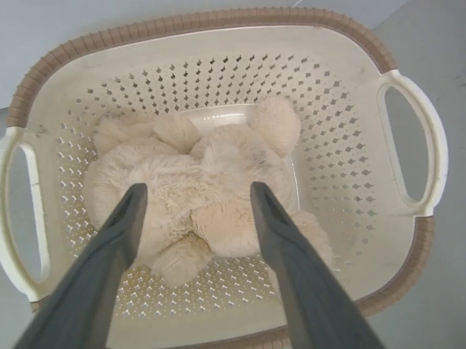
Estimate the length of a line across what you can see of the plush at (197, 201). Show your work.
Physical size ≈ 15.5 cm
Edge pixels: (186, 117), (206, 265)
Size in pixels = sqrt((206 - 186)^2 + (265 - 117)^2) = 149 px
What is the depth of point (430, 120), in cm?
17.4
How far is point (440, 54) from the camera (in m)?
0.392
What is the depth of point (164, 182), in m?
0.198
